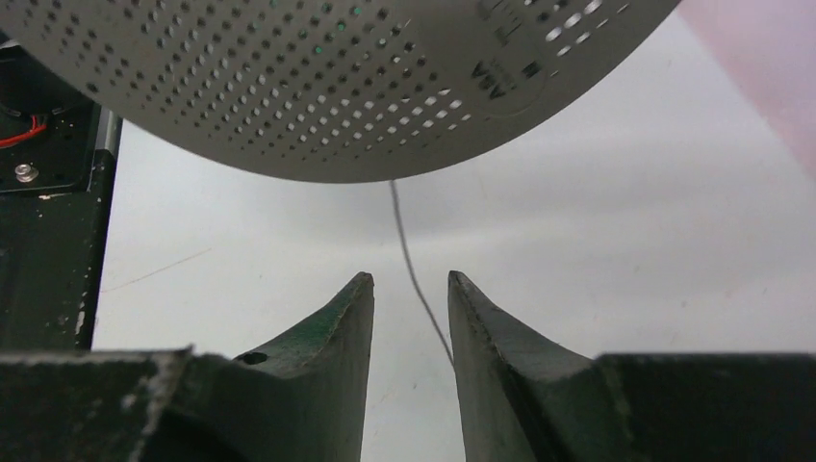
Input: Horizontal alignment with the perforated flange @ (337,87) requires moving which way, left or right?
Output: Left
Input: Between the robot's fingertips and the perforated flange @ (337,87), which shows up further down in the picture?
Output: The robot's fingertips
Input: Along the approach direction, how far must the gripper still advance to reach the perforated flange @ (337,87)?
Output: Approx. 1.4cm
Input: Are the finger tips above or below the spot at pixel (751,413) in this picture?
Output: Above
